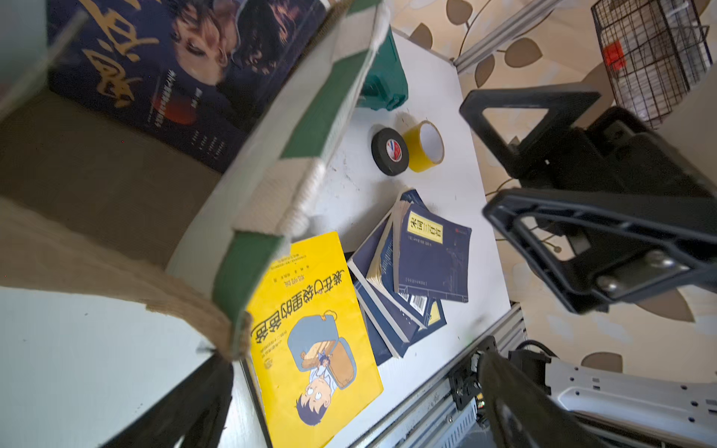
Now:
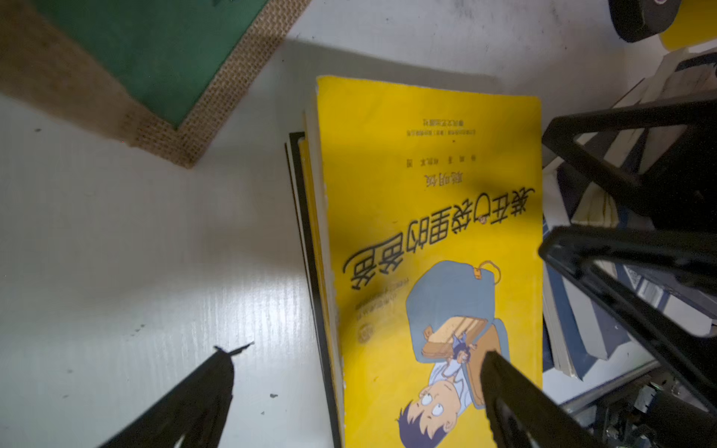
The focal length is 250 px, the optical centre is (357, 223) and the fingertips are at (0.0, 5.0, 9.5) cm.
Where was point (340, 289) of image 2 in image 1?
[250, 344]
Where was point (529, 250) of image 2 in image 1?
[349, 298]
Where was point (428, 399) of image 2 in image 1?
[311, 391]
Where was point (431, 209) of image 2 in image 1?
[291, 295]
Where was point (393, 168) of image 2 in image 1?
[267, 284]
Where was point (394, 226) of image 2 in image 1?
[273, 308]
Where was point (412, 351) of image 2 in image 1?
[296, 367]
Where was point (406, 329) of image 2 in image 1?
[290, 356]
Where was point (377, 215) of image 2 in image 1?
[263, 306]
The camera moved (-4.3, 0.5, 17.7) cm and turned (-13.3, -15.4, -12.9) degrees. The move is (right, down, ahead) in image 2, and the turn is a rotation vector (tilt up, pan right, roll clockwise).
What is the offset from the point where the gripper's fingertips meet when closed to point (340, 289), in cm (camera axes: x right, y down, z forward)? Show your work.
Match in image 1: (250, 344)
Lens distortion: small, but non-square pixels can throw off triangulation
Depth ≈ 10.9 cm
Right of the camera ≈ -0.7 cm
Down from the camera ≈ 2.7 cm
From the fingertips = (right, down, depth) - fingertips = (-0.7, 2.7, 10.9) - (0.0, 5.0, 9.5) = (-0.7, -2.3, 1.4) cm
Would the fingertips close on that exact spot? no
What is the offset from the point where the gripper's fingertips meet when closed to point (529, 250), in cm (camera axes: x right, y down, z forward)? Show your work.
Match in image 1: (349, 298)
Lens distortion: small
Corrected for the turn = (349, 298) rotated by (13.3, 15.4, 12.9) degrees = (406, 243)
Parallax in x = 406 - 529 = -123 px
Pixels from centre = 406 - 357 = 49 px
Depth = (focal length · move right - pixels from centre · move ahead) / parallax = (250 · (-4.3) - 49 · 17.7) / (-123) = (-1075 - 867.3) / (-123) = -1942.3 / (-123) = 15.8 cm
Right of the camera = (x - centre x) · depth / focal length = (529 - 357) · 15.8 / 250 = 10.9 cm
Down from the camera = (y - centre y) · depth / focal length = (250 - 223) · 15.8 / 250 = 1.7 cm
From the fingertips = (right, down, depth) - fingertips = (10.9, 1.7, 15.8) - (0.0, 5.0, 9.5) = (10.9, -3.3, 6.3) cm
Would the fingertips close on that exact spot? no
